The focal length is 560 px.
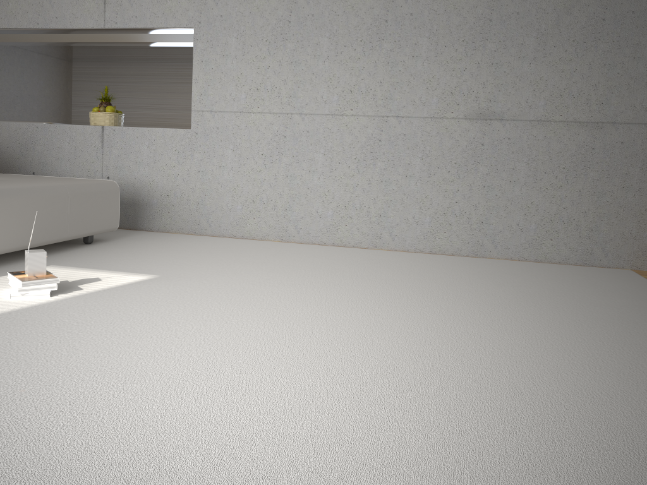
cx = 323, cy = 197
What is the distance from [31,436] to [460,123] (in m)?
4.01

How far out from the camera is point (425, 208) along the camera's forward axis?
4.90m

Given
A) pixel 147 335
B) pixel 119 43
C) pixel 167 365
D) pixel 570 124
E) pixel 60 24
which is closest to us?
pixel 167 365

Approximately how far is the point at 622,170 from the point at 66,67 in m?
9.14

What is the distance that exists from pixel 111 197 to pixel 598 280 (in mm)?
3893

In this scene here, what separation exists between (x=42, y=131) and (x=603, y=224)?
5.34 metres

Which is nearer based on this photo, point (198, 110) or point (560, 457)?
point (560, 457)

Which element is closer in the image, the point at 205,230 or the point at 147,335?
the point at 147,335

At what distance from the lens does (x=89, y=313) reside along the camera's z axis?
8.87 feet

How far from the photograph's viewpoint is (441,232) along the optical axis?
4.88m

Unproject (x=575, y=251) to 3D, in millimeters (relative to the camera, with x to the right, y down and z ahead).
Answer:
(2103, 448, 4652)

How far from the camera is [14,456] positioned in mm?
1445

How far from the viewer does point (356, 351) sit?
2.34m

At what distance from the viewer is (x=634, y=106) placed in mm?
4489

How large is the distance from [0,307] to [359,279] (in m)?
2.08

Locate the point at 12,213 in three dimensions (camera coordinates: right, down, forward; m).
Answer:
(-2.03, 0.10, 3.65)

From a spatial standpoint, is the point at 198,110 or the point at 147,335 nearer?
the point at 147,335

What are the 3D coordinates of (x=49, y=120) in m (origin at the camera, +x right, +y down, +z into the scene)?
(-4.73, -1.33, 9.65)

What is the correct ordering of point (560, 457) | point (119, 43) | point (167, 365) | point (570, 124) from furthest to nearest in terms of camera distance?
point (119, 43) → point (570, 124) → point (167, 365) → point (560, 457)

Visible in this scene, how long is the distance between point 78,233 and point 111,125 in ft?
6.15

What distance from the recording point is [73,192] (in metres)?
4.24

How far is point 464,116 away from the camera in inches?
188

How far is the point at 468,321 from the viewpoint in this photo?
2856 mm
